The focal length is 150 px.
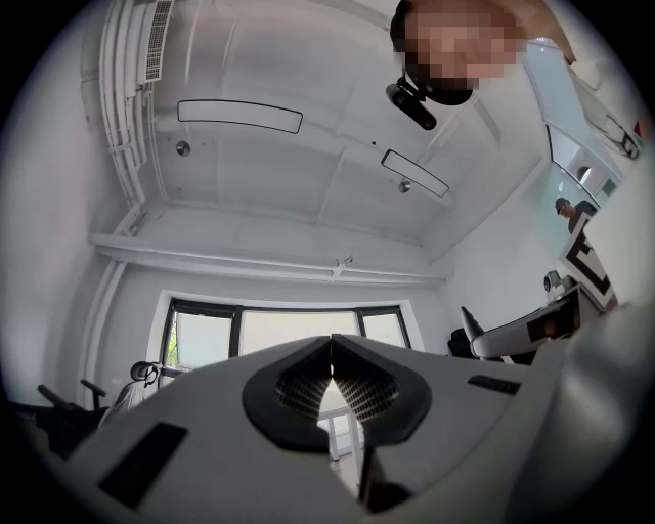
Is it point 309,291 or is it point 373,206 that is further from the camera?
point 373,206

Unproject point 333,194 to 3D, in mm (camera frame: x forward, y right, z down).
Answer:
(2264, 58, -1027)

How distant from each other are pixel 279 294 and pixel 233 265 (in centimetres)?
61.9

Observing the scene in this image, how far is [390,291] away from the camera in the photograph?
7.854 feet

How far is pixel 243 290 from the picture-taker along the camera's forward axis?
1.60m

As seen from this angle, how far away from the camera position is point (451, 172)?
6.855 feet

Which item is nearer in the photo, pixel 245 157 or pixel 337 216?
pixel 245 157

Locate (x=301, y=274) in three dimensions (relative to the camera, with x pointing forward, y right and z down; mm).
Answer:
(1662, -305, 145)

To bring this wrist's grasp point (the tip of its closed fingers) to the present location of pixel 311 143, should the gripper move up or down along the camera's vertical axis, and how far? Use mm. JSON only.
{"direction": "up", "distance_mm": 1506}

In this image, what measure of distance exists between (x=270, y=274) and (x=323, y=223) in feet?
4.39

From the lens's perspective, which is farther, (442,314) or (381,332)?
(442,314)

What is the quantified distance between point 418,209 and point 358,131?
72.93 inches

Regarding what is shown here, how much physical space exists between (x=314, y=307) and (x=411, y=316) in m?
1.61

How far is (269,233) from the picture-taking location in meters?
2.03

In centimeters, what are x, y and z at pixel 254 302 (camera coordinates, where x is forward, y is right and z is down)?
(166.1, -87.1, 47.6)

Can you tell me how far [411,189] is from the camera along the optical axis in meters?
2.33

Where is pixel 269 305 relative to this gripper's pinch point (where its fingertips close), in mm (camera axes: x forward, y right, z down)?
(1689, -745, 491)

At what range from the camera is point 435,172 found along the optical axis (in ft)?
6.89

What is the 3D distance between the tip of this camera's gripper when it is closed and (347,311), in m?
2.27

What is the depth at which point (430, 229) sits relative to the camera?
317.4 centimetres

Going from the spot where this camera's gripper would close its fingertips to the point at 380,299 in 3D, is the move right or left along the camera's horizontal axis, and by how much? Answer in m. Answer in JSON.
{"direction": "right", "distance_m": 0.758}

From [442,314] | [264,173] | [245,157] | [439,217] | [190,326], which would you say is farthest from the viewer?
[439,217]

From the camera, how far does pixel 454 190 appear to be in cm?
241.2

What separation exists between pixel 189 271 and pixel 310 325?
1653mm

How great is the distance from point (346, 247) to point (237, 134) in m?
2.15

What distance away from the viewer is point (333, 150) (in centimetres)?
173.3

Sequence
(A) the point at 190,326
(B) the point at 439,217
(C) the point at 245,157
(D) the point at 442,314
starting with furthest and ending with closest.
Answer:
(B) the point at 439,217 > (D) the point at 442,314 > (C) the point at 245,157 > (A) the point at 190,326
